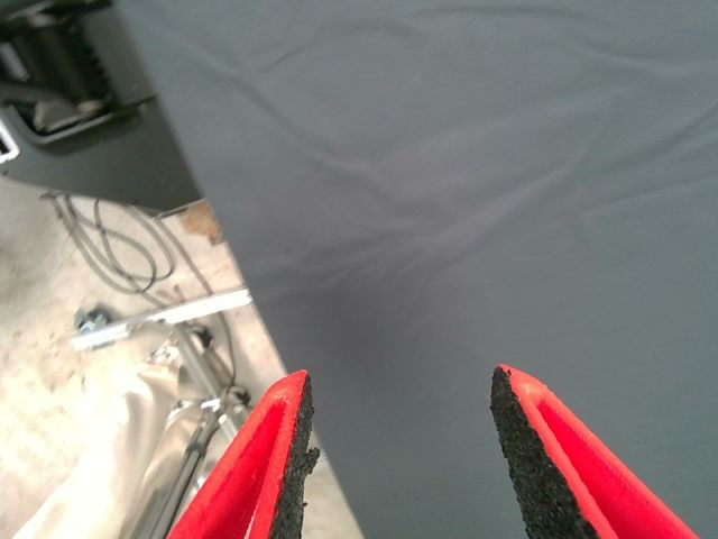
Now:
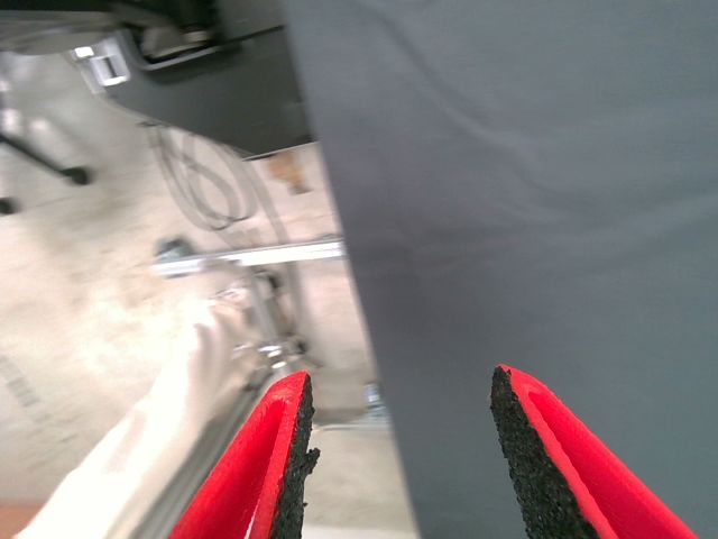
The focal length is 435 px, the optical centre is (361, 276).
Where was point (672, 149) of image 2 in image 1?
[483, 158]
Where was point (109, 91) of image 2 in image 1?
[1, 168]
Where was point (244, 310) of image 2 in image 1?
[177, 369]
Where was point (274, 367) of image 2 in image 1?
[219, 422]
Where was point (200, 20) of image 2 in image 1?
[92, 91]
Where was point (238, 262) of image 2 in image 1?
[164, 321]
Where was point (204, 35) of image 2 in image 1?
[97, 104]
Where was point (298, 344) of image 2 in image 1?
[238, 395]
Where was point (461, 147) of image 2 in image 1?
[322, 177]
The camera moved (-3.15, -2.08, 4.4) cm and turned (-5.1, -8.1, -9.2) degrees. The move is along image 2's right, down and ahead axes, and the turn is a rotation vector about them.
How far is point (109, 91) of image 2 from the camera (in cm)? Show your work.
Same point in image 1: (1, 168)
Lens distortion: small
With the camera's turn undone = (1, 168) rotated by (5.1, 8.1, 9.2) degrees = (108, 90)
Shift in x = 108 - 109 = -1 px, too small to triangulate
Depth ≈ 88.1 cm
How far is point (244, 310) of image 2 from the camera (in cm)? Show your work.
Same point in image 1: (177, 369)
Lens distortion: small
With the camera's turn undone = (177, 369) rotated by (5.1, 8.1, 9.2) degrees = (239, 302)
Shift in y = 302 - 310 = -8 px, too small to triangulate
Depth ≈ 139.6 cm
